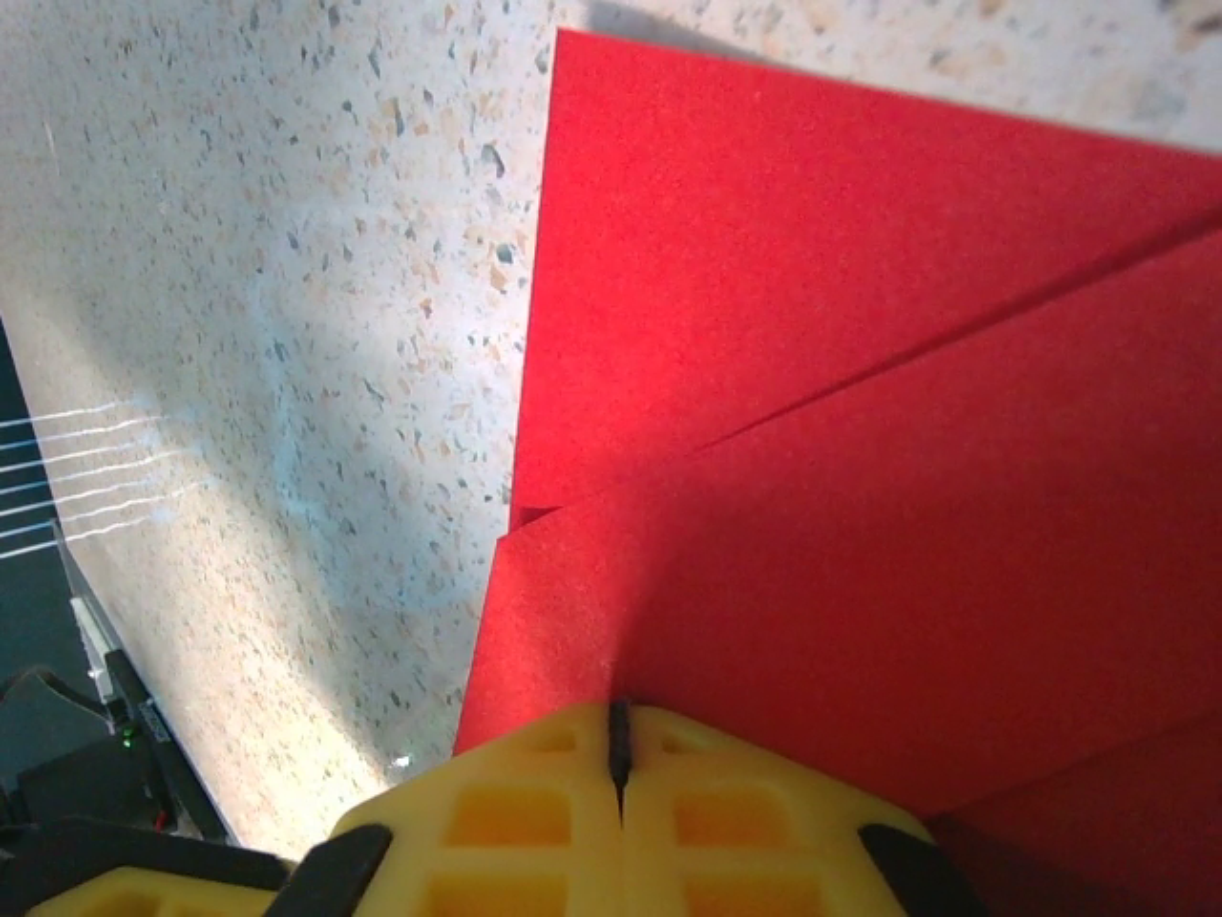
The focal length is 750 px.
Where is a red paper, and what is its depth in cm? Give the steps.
Pixel: (940, 583)
Endpoints: (805, 408), (972, 802)
Span in the image = √((972 - 805)² + (802 - 408)²) = 428 px
Actual span ≈ 3.5 cm
Depth = focal length × actual span / span in the image = 750 × 3.5 / 428 = 6.1 cm
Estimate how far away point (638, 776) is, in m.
0.071
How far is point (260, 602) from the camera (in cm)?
20.9
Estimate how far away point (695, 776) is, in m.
0.072
